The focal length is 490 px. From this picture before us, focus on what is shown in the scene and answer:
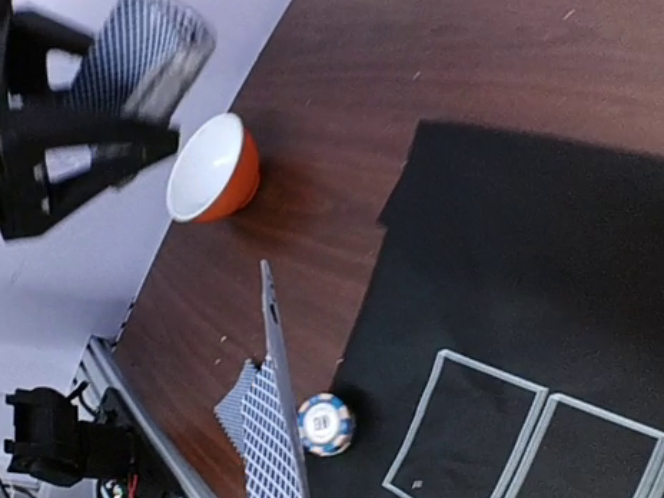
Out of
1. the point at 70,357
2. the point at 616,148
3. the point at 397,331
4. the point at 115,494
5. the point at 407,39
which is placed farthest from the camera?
the point at 70,357

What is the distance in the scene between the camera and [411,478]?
0.279 meters

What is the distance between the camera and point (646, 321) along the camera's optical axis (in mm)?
227

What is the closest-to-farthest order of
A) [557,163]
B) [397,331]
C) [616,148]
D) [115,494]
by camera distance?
[616,148] → [557,163] → [397,331] → [115,494]

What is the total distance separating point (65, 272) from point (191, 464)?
32.7 centimetres

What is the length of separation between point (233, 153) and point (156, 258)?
0.591 feet

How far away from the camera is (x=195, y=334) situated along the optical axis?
476 millimetres

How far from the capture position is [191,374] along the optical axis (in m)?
0.457

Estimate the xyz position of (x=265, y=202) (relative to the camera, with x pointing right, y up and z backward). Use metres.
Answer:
(-0.066, 0.046, -0.477)

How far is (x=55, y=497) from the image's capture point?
0.562 m

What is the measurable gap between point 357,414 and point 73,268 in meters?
0.458

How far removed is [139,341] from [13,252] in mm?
206

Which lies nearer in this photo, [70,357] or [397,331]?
[397,331]

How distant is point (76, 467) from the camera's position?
1.268 ft

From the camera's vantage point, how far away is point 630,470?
204 mm

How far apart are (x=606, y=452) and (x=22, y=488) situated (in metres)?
0.764

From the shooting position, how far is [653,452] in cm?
20.0

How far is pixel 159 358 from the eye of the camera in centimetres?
50.3

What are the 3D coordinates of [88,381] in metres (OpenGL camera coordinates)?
(-0.335, -0.182, -0.594)

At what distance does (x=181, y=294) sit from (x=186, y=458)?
18.2cm

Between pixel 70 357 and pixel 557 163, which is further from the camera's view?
pixel 70 357

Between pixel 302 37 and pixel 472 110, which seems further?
pixel 302 37

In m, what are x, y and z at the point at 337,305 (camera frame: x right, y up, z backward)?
(0.004, -0.044, -0.374)
